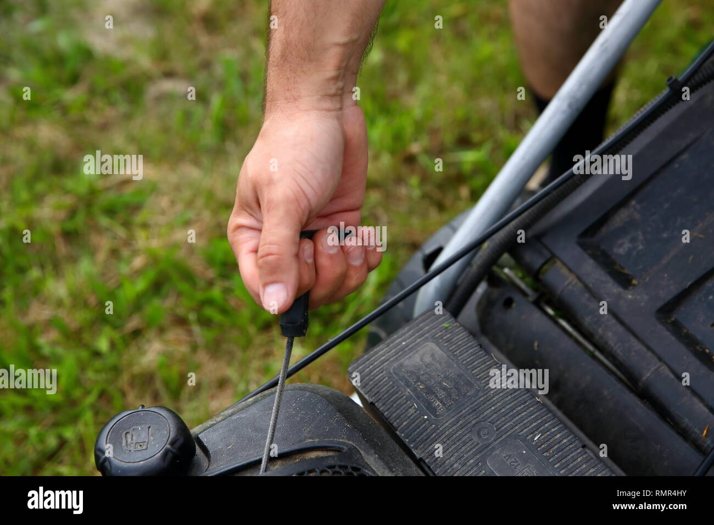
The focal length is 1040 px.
<question>Need the closer of the black fuel cap seen at (144, 443) and the point at (340, 76) to the camera.</question>
<answer>The black fuel cap seen at (144, 443), it seems.</answer>
<question>Need the closer of the point at (573, 335) and the point at (145, 434) to the camera.</question>
<answer>The point at (145, 434), it seems.</answer>
<question>Tell me how far into the scene the starter rope seen at (277, 403) sits, measured from the camera. In cm, please.</question>
<answer>Depth: 61.7 cm.</answer>
<question>In this image, is the point at (299, 56) over 90 cm away from the camera? (yes/no)</question>
<answer>no</answer>
<question>Roughly how far is the black fuel cap seen at (144, 443) from the point at (573, 335) in the actual scene, in cm?</question>
<answer>approx 30.6 cm</answer>
